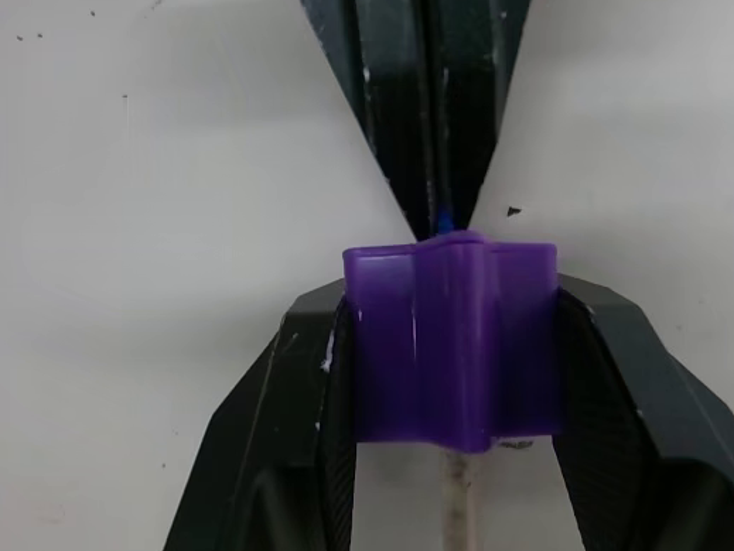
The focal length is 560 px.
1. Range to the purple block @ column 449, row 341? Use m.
0.076 metres
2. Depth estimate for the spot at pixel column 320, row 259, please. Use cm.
10.3 centimetres
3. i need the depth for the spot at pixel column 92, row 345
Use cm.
10.5 centimetres
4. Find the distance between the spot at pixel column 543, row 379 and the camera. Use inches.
3.1 inches
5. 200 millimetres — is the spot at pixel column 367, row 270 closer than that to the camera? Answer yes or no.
yes
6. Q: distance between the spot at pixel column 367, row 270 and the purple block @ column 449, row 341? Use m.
0.016 metres
